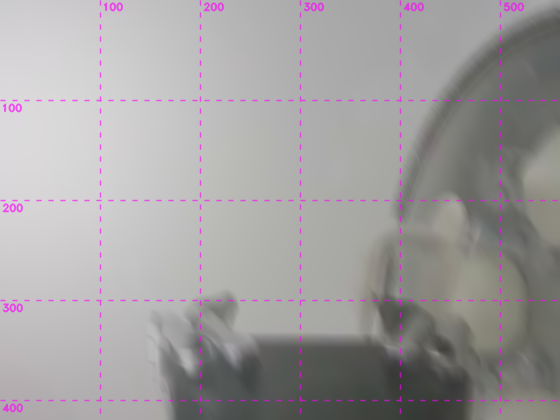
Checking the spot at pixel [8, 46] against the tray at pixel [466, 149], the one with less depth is the tray at pixel [466, 149].
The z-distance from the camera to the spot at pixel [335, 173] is 20in.
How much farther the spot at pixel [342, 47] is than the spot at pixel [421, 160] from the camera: 7in.
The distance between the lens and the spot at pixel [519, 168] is 11in.
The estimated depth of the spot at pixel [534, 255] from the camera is 10in.
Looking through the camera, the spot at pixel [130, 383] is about 22in away.
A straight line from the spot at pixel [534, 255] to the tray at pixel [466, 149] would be 4in long.
